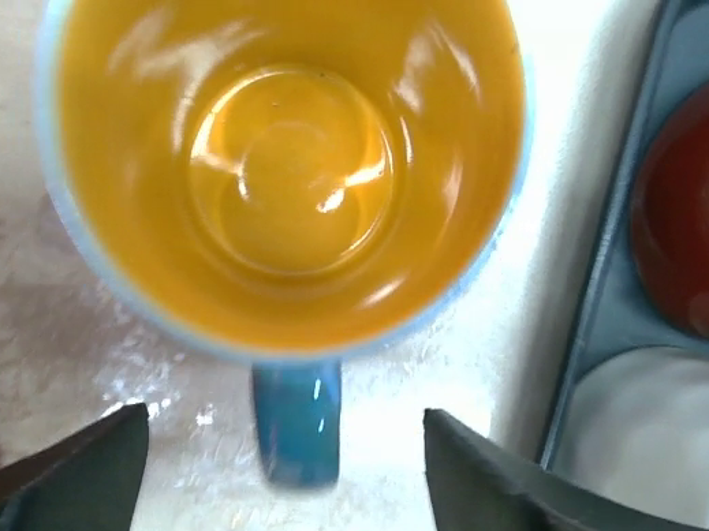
### What's nearer the fingertips, the black tray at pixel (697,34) or the mug at pixel (284,176)?
The mug

